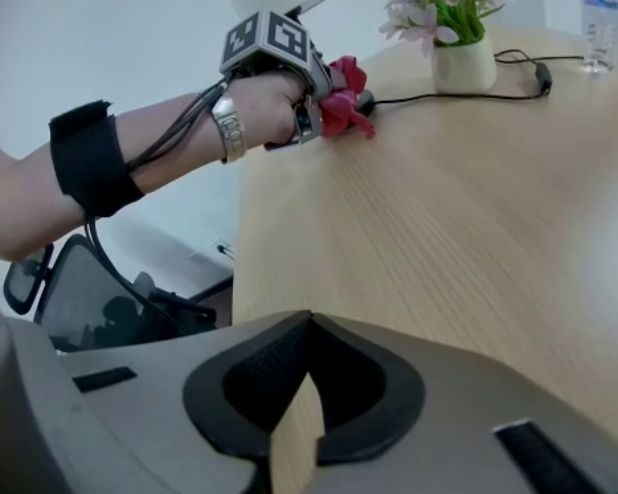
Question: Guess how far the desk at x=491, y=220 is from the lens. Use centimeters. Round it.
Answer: 13cm

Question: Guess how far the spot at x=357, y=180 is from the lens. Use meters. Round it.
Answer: 0.24m

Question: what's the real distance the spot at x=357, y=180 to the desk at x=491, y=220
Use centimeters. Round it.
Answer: 16cm

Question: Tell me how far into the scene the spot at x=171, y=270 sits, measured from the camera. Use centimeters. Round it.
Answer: 114cm

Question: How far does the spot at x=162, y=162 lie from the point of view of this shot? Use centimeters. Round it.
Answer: 14cm

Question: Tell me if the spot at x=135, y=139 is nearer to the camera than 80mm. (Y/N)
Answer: N

